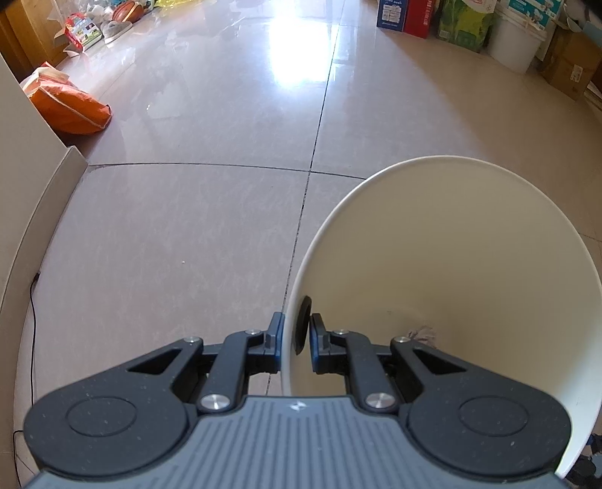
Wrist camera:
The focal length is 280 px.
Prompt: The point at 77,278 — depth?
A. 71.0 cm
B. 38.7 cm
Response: B.

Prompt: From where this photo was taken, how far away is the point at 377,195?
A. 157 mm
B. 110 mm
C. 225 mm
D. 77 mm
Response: A.

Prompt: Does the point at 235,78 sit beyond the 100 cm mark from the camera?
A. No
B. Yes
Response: A.

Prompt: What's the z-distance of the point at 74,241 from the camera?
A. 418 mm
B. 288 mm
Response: A.

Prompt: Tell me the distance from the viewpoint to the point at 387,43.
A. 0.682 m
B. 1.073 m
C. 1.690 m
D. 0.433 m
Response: A.

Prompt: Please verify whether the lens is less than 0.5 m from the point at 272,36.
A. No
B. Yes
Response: A.

